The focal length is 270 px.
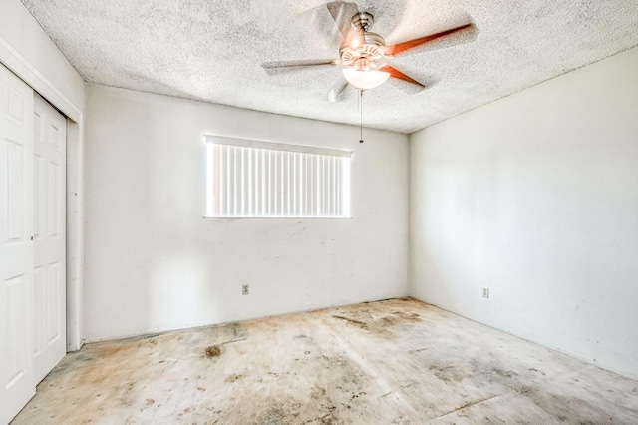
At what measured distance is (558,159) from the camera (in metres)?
2.55

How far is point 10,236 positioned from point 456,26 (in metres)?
2.84

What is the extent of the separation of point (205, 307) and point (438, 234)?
3175mm

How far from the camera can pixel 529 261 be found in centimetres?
277

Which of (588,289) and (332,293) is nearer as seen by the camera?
(588,289)

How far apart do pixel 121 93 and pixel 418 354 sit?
3.91 m

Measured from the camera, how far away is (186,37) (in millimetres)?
1988

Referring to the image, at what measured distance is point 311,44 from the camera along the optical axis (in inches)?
80.7

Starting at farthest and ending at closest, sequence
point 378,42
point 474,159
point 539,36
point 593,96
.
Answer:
point 474,159 > point 593,96 > point 539,36 > point 378,42

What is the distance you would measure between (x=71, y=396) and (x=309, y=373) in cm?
167

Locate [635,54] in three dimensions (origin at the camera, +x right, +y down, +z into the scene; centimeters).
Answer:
(246, -123, 210)

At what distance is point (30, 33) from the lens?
5.80 ft

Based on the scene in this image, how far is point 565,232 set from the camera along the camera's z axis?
249 cm

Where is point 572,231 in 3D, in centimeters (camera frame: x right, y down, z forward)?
(230, 18, 245)

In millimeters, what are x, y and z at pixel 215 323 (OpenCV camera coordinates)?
(-1195, 1288, 3129)

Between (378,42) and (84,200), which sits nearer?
(378,42)

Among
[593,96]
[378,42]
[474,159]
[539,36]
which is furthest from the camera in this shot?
[474,159]

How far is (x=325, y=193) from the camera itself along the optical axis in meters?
3.81

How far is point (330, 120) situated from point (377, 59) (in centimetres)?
200

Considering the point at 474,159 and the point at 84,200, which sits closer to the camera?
the point at 84,200

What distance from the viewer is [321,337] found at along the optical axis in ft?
9.25

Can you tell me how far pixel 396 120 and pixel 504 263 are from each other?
221 centimetres

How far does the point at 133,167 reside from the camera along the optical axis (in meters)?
2.85
